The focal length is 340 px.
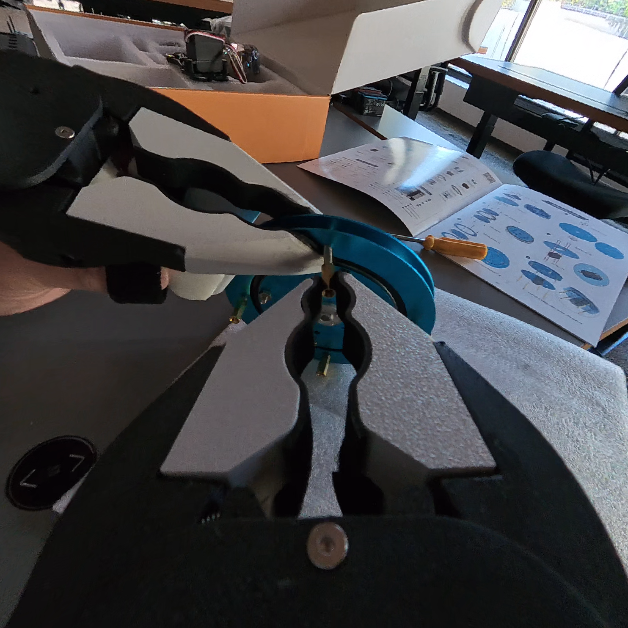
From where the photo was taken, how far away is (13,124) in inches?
5.07

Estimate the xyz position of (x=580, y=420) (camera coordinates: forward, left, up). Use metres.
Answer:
(0.248, -0.204, -0.081)

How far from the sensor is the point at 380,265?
6.24 inches

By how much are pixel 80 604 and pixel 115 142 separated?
161 millimetres

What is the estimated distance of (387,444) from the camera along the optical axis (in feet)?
0.224

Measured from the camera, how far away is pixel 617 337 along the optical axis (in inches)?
53.12

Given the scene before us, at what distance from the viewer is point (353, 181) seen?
0.444m

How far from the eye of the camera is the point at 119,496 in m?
0.063

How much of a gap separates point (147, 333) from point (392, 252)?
18.0 centimetres

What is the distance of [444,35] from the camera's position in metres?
0.482

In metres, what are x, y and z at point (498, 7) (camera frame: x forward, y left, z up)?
(0.498, -0.285, 0.471)

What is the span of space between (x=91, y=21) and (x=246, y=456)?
2.306 ft

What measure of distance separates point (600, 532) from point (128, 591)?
0.071m

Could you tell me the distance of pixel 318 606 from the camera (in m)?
0.045

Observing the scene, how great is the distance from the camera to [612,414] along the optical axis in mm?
259

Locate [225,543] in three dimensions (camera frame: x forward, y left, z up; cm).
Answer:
(5.2, 1.3, -3.4)

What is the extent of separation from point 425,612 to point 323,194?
0.435 meters
